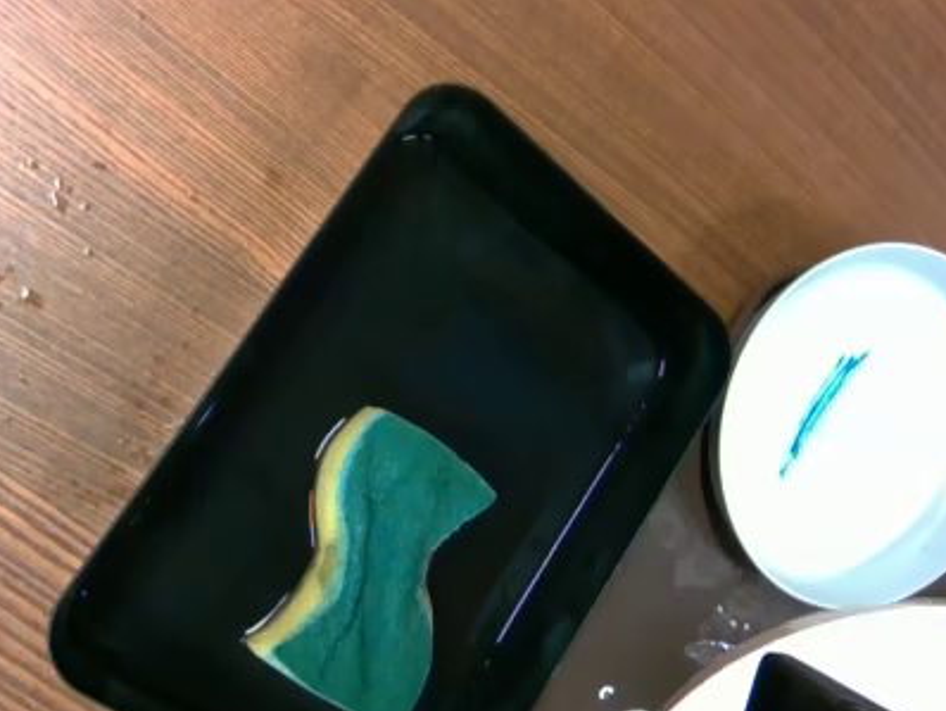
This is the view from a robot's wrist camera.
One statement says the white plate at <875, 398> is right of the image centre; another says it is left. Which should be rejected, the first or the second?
the second
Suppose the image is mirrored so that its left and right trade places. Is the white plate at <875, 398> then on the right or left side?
left
